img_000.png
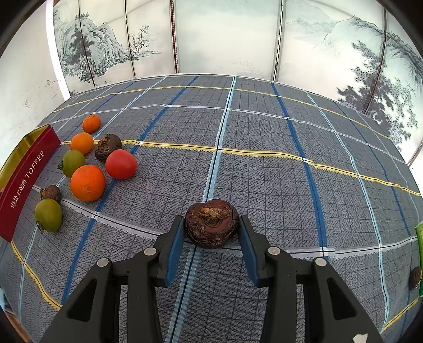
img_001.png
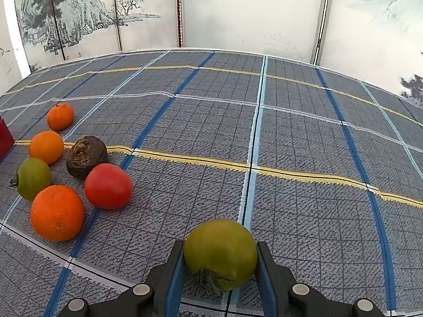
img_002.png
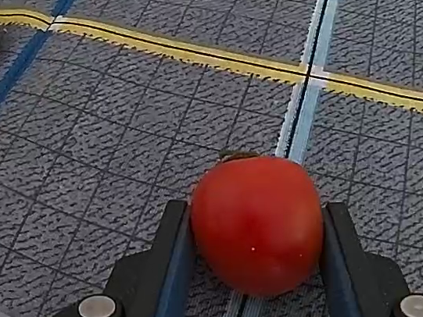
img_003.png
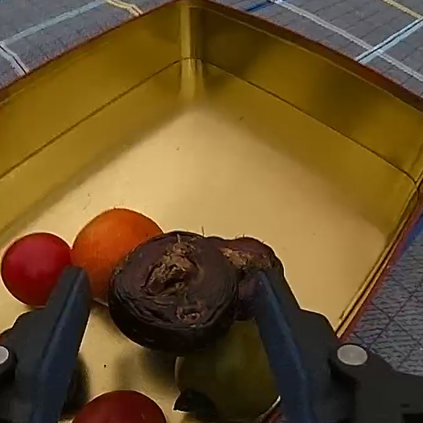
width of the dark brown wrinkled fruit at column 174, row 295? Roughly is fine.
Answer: That'd be about 34 millimeters.
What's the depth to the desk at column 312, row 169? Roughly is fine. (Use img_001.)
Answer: Its depth is about 174 millimeters.
